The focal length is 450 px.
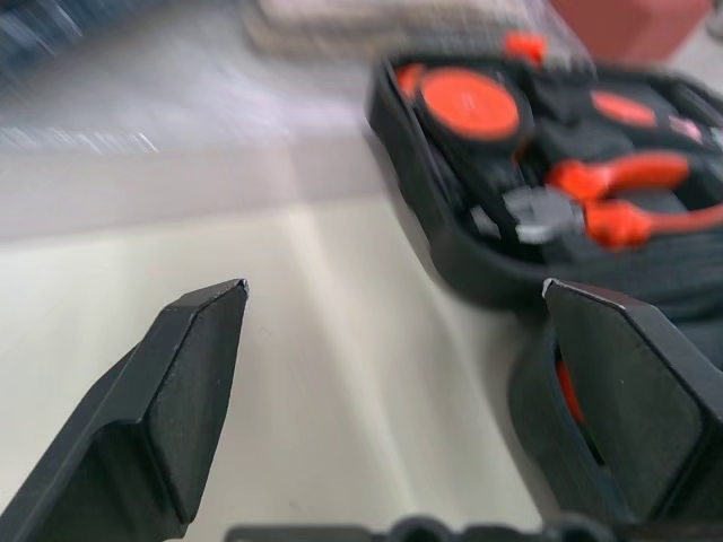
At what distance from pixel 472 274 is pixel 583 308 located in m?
0.065

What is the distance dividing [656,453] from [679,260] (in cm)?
12.7

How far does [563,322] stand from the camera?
0.097 m

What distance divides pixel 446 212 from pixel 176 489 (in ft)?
0.387

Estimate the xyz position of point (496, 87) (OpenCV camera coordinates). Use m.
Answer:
(0.060, -0.084, 0.200)

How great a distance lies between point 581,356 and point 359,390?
0.067 meters

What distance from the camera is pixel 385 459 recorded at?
12.4 cm

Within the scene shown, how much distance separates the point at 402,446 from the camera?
0.127 meters

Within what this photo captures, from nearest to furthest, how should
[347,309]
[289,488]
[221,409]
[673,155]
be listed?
[221,409] → [289,488] → [347,309] → [673,155]

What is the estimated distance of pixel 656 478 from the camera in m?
0.066

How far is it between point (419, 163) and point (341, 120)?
0.058 m

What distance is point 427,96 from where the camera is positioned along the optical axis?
18.4cm

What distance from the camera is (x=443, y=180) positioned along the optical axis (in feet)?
0.537

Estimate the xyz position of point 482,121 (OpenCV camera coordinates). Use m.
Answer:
(0.049, -0.062, 0.181)

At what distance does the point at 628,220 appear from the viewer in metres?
0.172

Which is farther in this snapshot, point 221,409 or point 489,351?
point 489,351

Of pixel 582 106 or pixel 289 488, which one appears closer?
pixel 289 488

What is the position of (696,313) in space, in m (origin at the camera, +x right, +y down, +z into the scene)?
(0.116, 0.014, 0.154)

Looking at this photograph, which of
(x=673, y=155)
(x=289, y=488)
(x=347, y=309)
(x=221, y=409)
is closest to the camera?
(x=221, y=409)

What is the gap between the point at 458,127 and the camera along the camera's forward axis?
6.86 inches

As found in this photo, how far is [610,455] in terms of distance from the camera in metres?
0.077

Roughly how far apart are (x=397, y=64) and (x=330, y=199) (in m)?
0.078
